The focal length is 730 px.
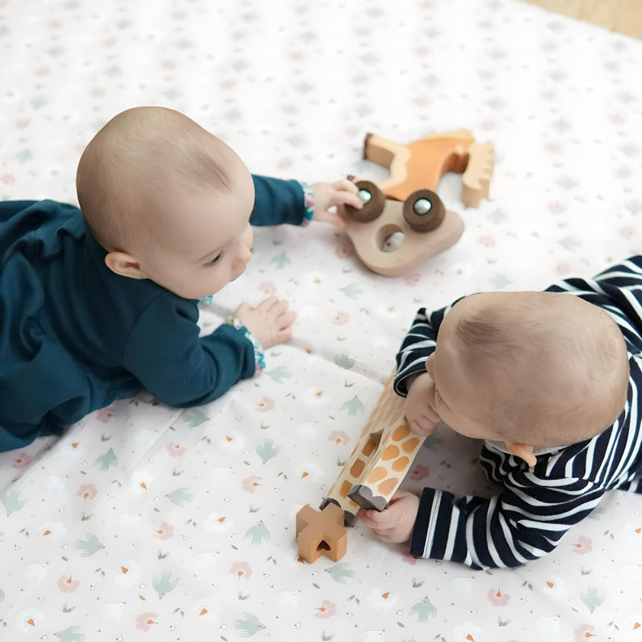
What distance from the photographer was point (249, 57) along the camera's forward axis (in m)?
1.44

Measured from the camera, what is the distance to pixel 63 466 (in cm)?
96

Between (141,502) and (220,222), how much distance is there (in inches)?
15.2

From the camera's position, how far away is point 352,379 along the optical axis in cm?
104

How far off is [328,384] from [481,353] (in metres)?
0.39

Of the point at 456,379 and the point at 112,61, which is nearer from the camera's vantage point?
the point at 456,379

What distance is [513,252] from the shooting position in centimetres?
117

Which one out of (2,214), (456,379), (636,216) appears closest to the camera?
(456,379)

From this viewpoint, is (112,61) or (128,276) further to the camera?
(112,61)

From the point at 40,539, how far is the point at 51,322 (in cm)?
27

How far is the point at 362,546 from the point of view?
2.93 feet

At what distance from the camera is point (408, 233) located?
3.70 ft

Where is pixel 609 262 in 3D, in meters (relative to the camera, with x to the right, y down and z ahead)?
(0.46, -0.09, 1.15)

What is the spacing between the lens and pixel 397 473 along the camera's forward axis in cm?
84

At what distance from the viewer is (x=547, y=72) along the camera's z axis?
1397 mm

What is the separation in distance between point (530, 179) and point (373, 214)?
31 cm

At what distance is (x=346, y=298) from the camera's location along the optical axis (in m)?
1.12

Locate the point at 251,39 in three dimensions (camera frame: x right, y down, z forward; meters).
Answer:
(-0.14, -0.57, 1.47)

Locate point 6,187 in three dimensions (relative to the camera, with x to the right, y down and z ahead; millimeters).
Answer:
(-543, -230, 1259)

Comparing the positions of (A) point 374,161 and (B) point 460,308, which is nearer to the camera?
(B) point 460,308

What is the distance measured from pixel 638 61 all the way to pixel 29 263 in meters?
1.18

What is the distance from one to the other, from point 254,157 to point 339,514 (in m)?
0.68

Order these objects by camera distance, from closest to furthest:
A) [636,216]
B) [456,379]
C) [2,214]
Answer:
[456,379] → [2,214] → [636,216]
